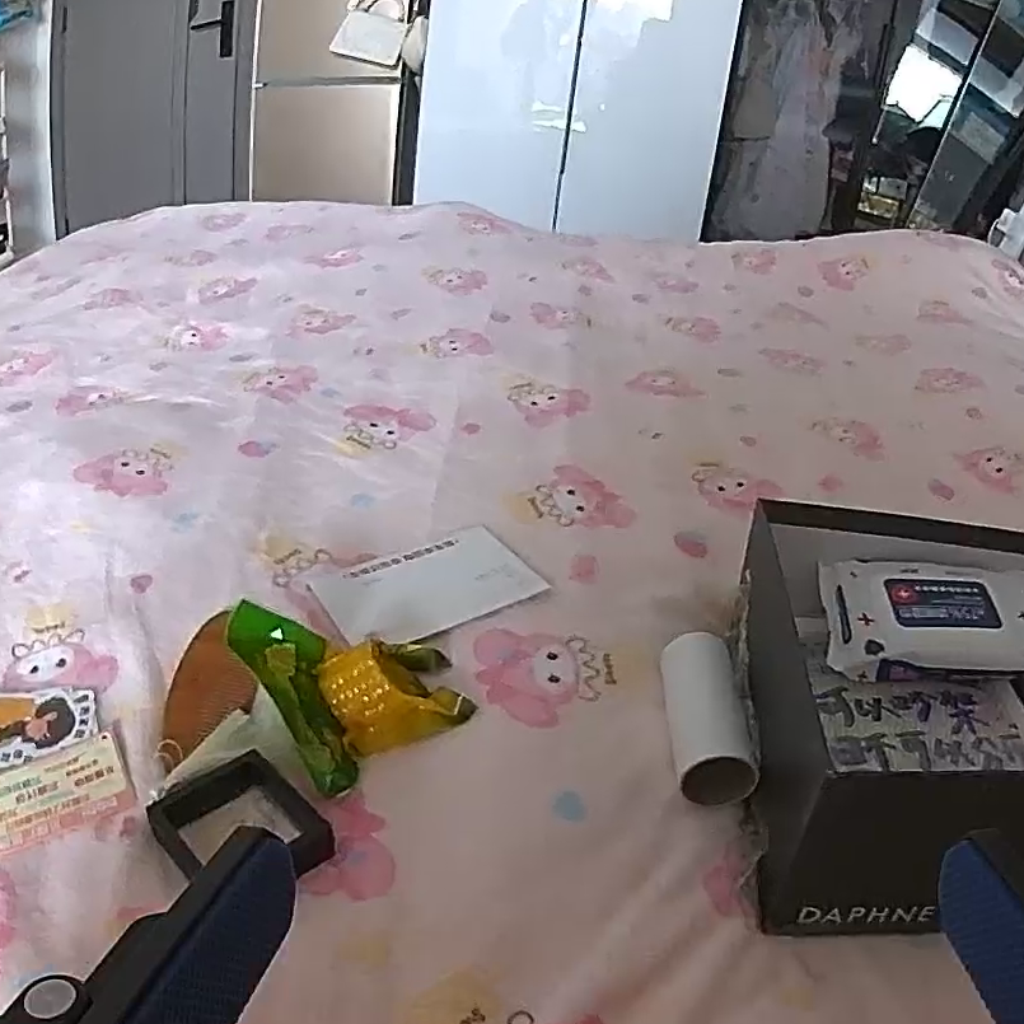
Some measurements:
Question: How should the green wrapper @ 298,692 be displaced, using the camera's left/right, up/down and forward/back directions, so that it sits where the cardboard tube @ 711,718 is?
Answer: 21.5 cm right / 1.4 cm down / 2.7 cm forward

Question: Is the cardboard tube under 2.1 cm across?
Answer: no

